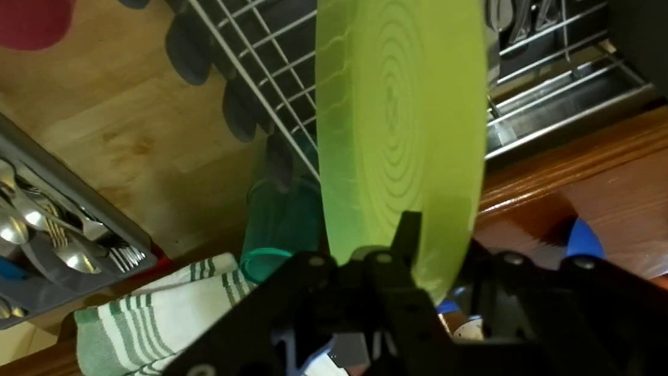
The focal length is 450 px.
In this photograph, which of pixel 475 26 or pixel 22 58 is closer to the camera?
pixel 475 26

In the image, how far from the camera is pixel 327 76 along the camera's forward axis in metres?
0.261

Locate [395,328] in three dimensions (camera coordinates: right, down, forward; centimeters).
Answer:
(1.3, 2.9, 9.2)

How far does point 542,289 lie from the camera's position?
10.4cm

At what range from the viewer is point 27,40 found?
1.052ft

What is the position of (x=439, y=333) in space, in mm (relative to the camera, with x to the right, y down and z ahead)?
(21, 29, 89)

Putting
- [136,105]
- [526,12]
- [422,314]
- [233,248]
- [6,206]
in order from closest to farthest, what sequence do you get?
[422,314] < [526,12] < [136,105] < [6,206] < [233,248]

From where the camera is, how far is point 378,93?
0.793 feet

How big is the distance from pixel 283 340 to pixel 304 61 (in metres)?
0.341

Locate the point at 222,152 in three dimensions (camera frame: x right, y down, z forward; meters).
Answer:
(-0.130, -0.041, 0.522)

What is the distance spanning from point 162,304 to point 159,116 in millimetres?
197

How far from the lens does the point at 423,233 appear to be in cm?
13.2

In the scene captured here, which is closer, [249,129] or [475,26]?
[475,26]

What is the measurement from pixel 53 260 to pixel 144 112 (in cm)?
24.0

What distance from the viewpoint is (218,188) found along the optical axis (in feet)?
1.832

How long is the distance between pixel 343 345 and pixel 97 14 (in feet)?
1.293

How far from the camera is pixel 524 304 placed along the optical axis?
0.098 m

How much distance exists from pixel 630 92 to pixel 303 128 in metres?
0.306

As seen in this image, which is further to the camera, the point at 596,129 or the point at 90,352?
the point at 90,352

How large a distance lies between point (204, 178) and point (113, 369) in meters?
0.229

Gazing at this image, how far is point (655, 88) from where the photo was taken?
0.400m

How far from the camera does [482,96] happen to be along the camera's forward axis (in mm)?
115

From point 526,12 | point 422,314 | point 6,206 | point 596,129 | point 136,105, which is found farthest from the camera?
point 6,206
